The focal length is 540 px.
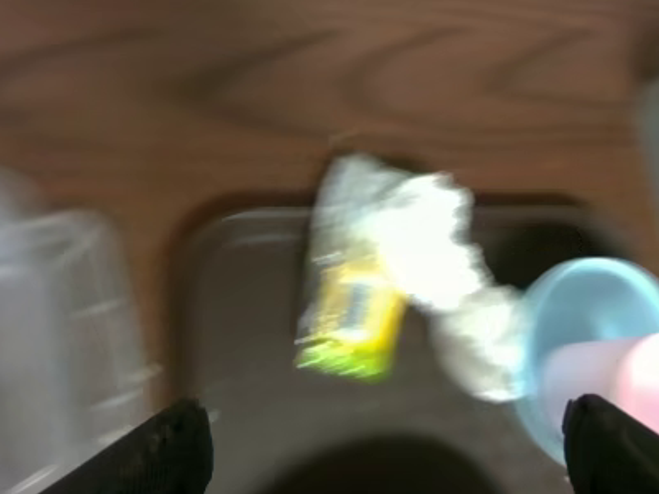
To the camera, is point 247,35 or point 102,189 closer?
point 102,189

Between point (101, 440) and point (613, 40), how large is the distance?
434 millimetres

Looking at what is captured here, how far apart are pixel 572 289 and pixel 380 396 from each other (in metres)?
0.134

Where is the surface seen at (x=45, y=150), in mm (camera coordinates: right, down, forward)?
(-146, -50, 291)

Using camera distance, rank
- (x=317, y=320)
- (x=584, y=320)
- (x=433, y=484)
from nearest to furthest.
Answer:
(x=317, y=320), (x=433, y=484), (x=584, y=320)

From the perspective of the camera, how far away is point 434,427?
30.7cm

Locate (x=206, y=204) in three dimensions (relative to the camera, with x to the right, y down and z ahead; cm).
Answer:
(-6.7, -2.4, 30.3)

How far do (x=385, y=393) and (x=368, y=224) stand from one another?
9.8cm

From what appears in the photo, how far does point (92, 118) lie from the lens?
11.74 inches

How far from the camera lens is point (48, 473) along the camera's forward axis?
0.258m

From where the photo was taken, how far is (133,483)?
71 mm

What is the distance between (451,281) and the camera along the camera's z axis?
0.290 meters

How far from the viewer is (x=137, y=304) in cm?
28.1

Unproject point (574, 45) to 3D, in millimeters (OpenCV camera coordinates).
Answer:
(184, -152, 380)

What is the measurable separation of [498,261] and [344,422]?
0.454ft

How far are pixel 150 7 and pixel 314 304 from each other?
0.196 meters

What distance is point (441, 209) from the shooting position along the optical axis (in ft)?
0.968

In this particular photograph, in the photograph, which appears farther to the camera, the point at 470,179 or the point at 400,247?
the point at 470,179

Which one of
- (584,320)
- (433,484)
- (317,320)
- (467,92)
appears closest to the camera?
(317,320)

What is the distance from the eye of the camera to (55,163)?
0.290 meters

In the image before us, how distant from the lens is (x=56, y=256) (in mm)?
278

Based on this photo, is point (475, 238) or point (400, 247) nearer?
point (400, 247)

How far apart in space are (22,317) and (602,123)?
1.257 feet
